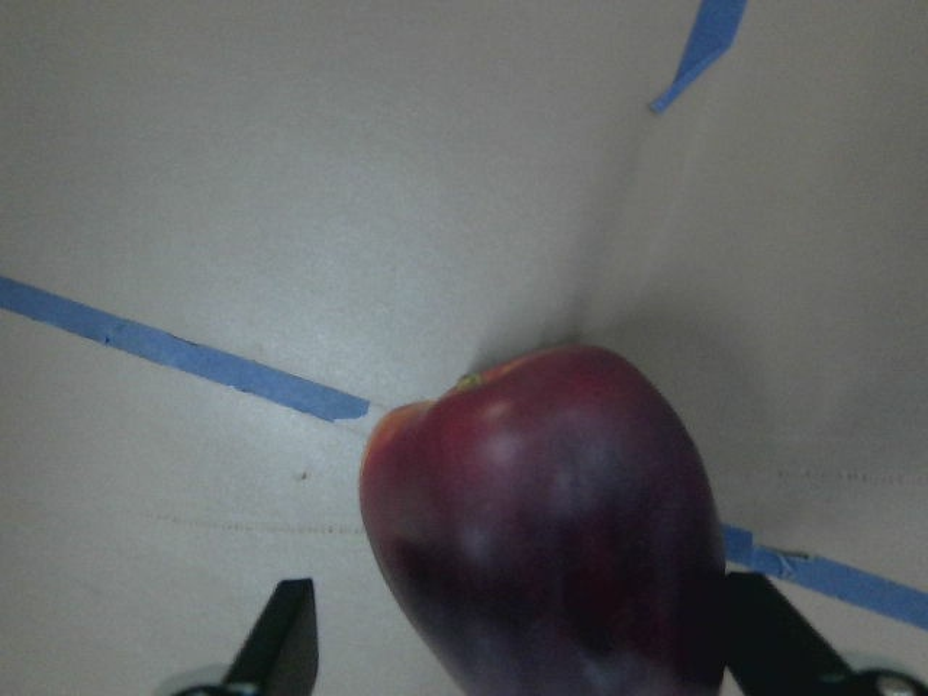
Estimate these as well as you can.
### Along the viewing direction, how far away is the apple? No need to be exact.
120mm

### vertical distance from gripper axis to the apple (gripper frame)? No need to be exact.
up 30mm

